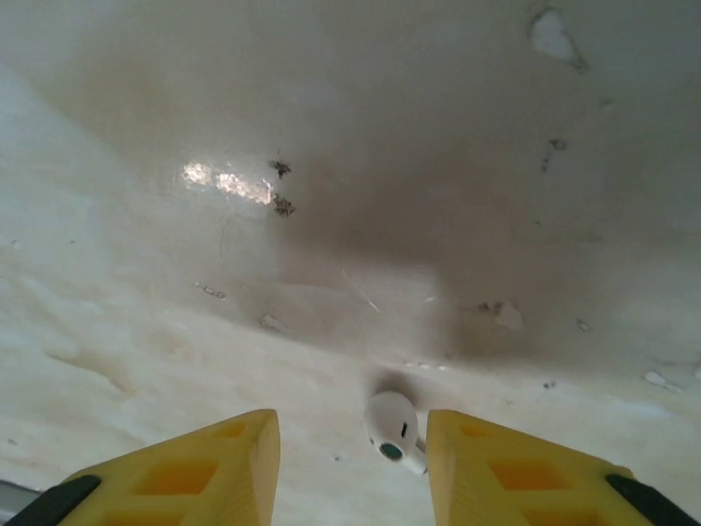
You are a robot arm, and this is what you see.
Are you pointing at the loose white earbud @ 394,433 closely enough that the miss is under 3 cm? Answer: Yes
